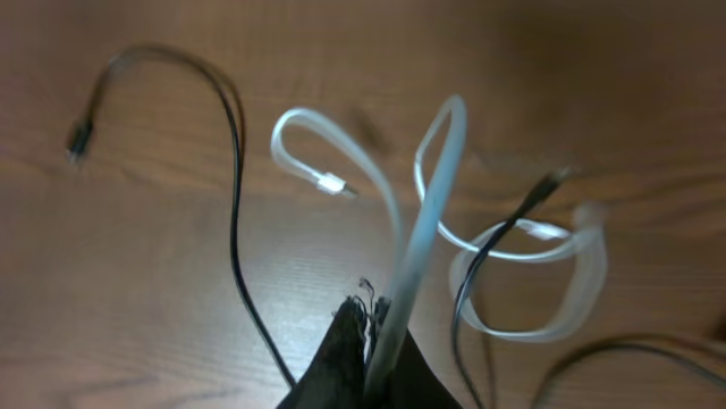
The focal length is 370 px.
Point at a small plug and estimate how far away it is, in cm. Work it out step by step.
Pixel: (84, 128)
Opposite edges: (71, 161), (87, 121)
Size in pixels = sqrt((87 - 71)^2 + (161 - 121)^2) = 43 px
True size ≈ 4.1 cm
Distance = focal length * true size / size in pixels = 370 * 4.1 / 43 = 35.3 cm
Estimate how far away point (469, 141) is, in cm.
29.8
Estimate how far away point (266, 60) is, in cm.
31.4
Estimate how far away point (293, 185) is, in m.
0.317
